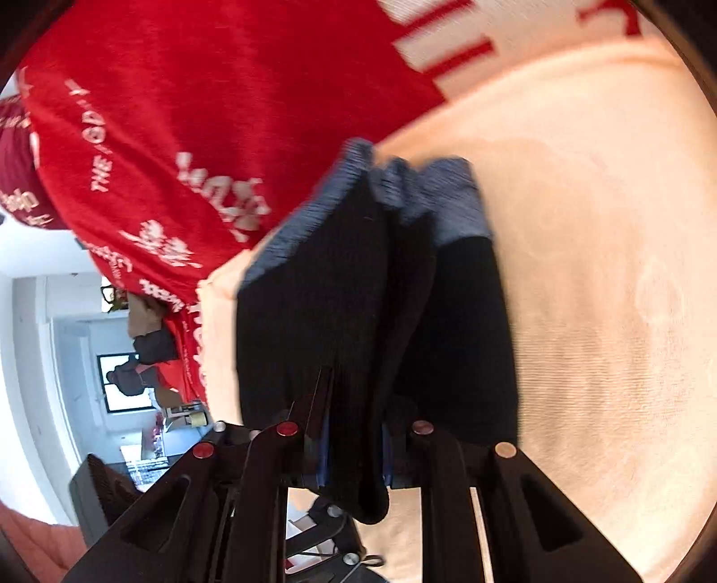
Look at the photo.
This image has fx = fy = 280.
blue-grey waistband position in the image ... (x=457, y=202)
